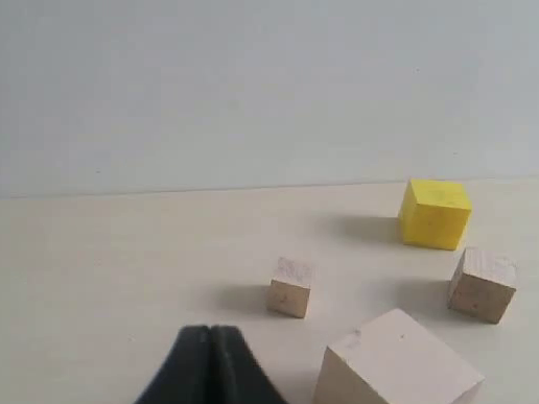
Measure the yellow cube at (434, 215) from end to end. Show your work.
Physical span ≈ 8.1 cm
Endpoints: (430, 246), (439, 181)
Span in pixels = √((439 − 430)² + (246 − 181)²) = 66 px
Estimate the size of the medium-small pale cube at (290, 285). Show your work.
Physical span ≈ 5.4 cm
Endpoints: (284, 313), (296, 261)
Span in pixels = √((296 − 284)² + (313 − 261)²) = 53 px
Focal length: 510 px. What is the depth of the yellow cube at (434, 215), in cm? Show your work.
Depth = focal length × physical span / span in pixels = 510 × 8.1 / 66 = 62.6 cm
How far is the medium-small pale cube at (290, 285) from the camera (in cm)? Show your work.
Depth = focal length × physical span / span in pixels = 510 × 5.4 / 53 = 52.0 cm
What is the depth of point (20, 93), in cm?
59.5
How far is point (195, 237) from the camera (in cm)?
61.9
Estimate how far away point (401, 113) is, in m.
0.684
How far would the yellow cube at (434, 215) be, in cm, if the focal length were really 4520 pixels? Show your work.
Depth = focal length × physical span / span in pixels = 4520 × 8.1 / 66 = 554.7 cm
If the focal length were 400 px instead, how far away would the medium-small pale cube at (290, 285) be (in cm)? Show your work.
Depth = focal length × physical span / span in pixels = 400 × 5.4 / 53 = 40.8 cm
